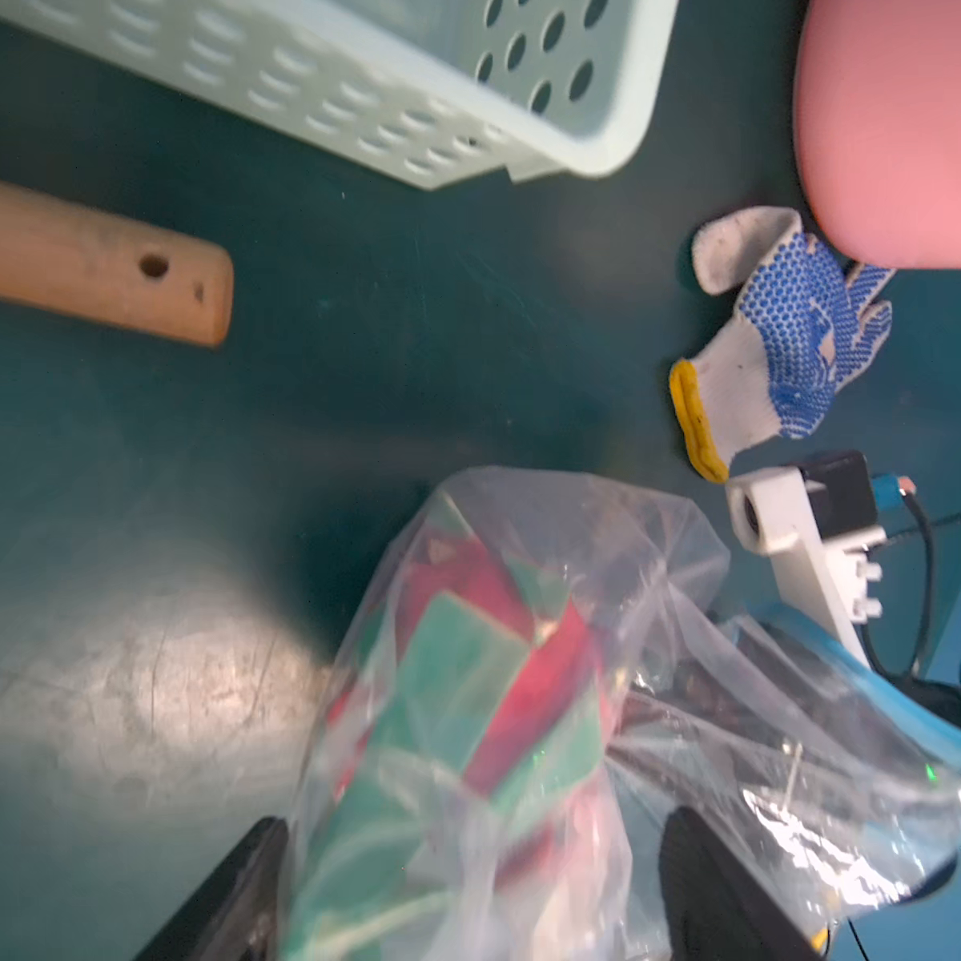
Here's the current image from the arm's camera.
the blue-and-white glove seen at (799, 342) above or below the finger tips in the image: above
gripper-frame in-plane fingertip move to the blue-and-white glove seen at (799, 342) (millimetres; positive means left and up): [-159, 38]
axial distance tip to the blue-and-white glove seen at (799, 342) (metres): 0.206
